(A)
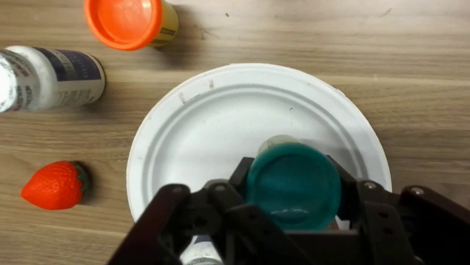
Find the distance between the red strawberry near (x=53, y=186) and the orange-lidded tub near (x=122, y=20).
15.4 cm
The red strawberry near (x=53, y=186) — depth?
23.0 cm
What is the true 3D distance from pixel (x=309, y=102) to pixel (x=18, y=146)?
28.6 cm
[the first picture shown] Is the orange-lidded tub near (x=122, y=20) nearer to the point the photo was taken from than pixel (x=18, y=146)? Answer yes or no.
yes
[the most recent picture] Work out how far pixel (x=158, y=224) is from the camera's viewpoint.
9.7 cm
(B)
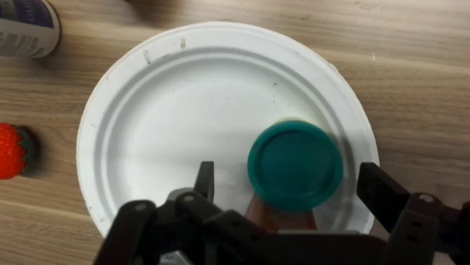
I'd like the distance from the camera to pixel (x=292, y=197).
15.1 cm
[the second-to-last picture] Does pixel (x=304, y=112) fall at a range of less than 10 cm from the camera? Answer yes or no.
no
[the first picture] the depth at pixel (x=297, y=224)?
14.1 cm
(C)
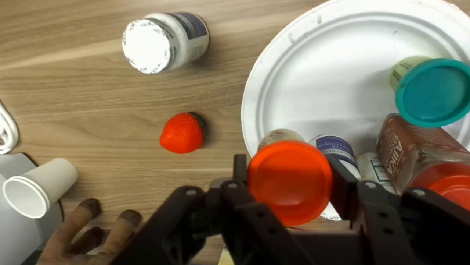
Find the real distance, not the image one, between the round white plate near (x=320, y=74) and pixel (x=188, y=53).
12.3 cm
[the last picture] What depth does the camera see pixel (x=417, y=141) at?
19.9 cm
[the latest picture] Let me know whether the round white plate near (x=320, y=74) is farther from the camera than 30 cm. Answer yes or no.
no
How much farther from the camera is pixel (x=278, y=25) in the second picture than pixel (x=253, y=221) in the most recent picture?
9.0 cm
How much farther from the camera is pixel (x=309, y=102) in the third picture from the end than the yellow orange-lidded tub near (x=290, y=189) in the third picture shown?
5.0 cm
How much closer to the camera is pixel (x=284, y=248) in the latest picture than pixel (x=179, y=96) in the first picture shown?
13.3 cm
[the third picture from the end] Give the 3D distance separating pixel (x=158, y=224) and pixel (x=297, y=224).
7.6 cm
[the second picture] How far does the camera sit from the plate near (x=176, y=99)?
20.0 cm
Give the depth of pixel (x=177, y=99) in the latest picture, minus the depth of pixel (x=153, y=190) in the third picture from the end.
6.1 cm
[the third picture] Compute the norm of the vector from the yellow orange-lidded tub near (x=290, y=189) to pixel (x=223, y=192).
4.8 cm
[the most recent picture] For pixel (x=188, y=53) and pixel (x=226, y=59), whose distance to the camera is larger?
pixel (x=226, y=59)
